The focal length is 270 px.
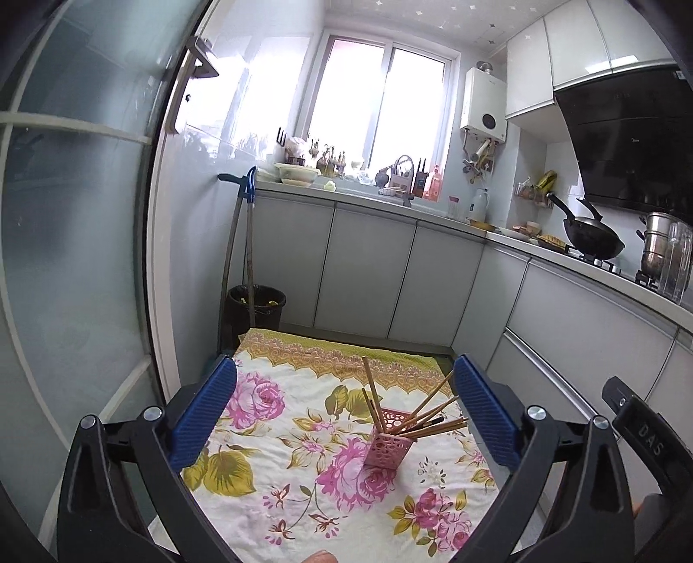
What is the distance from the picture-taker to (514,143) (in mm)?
1372

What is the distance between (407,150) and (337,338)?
140.9 cm

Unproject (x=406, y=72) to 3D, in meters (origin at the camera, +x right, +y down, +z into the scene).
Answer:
(0.473, -1.649, 1.576)

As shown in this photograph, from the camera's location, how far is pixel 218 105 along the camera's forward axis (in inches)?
23.44

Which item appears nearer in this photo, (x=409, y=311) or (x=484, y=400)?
(x=484, y=400)

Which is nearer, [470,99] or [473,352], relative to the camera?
[473,352]

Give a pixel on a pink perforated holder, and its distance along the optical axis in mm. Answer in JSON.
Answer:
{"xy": [386, 451], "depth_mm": 409}

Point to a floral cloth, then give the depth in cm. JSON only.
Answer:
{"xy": [277, 490], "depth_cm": 33.1}

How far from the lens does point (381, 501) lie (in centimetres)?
34.2

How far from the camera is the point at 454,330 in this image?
4.733 ft

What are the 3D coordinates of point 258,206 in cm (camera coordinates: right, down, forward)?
(-41.8, -36.5, 119.0)

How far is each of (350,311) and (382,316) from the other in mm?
175

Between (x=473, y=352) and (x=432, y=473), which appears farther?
(x=473, y=352)

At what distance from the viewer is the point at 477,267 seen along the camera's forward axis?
132.3cm

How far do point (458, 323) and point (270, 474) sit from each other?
132.0 cm

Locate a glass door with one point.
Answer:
(78,216)

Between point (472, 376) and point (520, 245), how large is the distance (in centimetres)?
112.3

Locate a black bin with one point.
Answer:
[258,305]

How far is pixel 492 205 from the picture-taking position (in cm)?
163.3

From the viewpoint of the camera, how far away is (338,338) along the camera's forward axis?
1402 millimetres

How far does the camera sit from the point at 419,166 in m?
1.723
